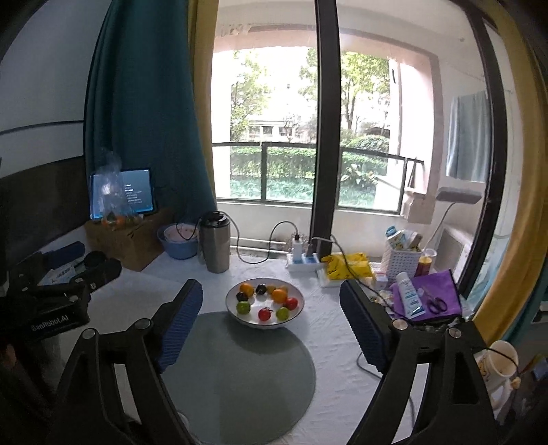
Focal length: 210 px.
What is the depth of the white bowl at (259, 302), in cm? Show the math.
Real span ≈ 17.7 cm
Opposite edges: (225, 303), (304, 303)
Span in the image = 304 - 225 = 79 px
Depth = focal length · real span / span in the image = 210 · 17.7 / 79 = 47.1 cm
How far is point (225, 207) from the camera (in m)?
2.20
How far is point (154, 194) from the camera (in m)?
0.70
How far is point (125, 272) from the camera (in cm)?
53.4
